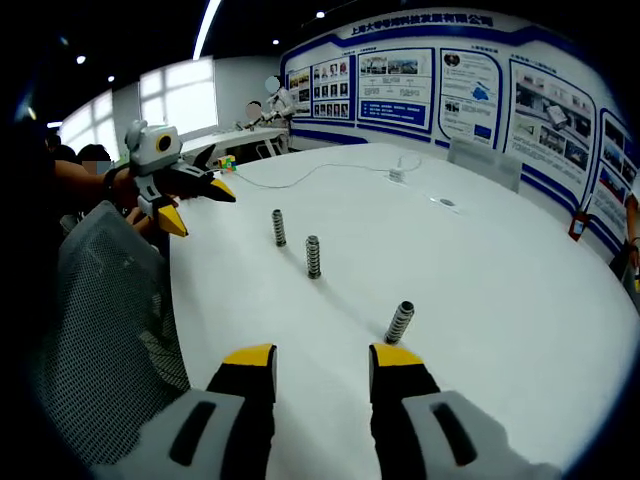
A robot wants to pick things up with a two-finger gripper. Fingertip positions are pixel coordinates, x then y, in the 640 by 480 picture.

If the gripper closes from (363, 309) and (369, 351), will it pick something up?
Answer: No

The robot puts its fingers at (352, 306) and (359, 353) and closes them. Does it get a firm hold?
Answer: No

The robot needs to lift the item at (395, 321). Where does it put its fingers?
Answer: [[380, 318], [415, 334]]

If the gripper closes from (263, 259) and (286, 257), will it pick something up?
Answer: No

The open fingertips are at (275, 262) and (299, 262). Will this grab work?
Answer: No

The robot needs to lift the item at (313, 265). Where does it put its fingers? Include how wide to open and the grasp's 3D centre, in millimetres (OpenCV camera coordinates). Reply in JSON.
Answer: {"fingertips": [[298, 260], [328, 258]], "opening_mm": 36, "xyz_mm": [-12, 15, 254]}

